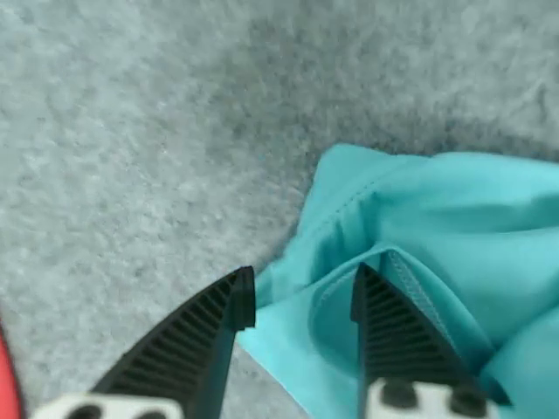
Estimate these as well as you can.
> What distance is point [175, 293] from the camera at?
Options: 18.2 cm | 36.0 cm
18.2 cm
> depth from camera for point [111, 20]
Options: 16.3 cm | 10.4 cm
16.3 cm
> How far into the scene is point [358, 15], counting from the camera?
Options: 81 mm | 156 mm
156 mm
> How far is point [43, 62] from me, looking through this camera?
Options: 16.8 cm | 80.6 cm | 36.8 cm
16.8 cm
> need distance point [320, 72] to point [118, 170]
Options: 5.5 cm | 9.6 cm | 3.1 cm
9.6 cm
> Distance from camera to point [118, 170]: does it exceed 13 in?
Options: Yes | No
No
